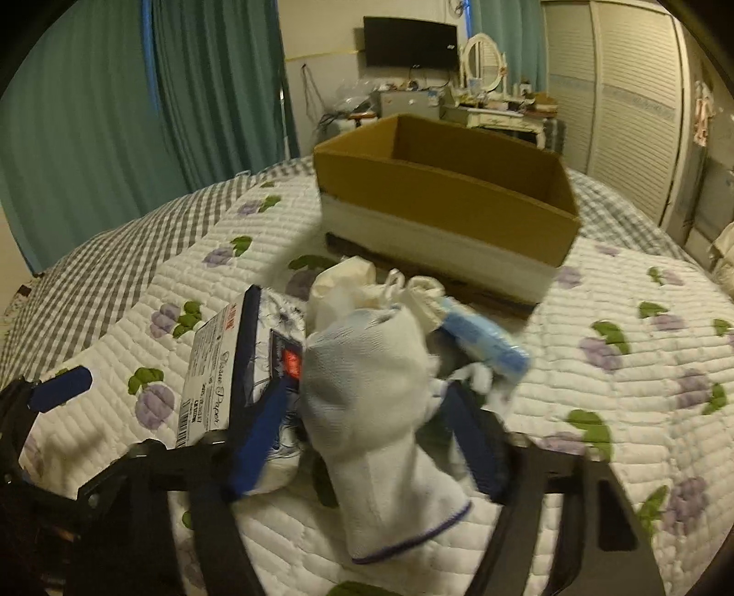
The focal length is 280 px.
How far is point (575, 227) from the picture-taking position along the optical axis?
14.8 cm

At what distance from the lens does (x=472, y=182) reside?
16.6 cm

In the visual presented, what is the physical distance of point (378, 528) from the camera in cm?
9.5

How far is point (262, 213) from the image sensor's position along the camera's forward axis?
0.354 m

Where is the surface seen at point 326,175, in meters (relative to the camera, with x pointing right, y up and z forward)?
(-0.033, 0.111, 0.218)

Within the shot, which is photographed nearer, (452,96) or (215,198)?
(215,198)

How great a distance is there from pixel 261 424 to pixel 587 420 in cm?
20.1

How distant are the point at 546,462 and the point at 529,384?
0.424 feet

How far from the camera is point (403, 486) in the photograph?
105 millimetres

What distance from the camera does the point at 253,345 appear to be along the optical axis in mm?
137

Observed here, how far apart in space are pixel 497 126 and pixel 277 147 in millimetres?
1604

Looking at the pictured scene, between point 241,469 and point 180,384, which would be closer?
point 241,469

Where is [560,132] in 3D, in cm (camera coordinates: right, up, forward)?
(162.2, 146.8, 160.1)

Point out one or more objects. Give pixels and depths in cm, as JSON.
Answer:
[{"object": "tissue paper pack", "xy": [220, 366], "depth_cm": 13.2}, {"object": "blue tube", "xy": [482, 339], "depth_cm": 15.3}, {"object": "open cardboard box", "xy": [440, 193], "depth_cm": 18.3}, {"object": "white sock", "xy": [380, 412], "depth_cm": 10.0}]

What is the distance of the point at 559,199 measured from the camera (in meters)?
0.217

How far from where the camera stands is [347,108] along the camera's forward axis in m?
1.419

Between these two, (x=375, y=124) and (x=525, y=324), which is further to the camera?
(x=375, y=124)

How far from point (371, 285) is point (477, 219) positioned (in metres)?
0.090
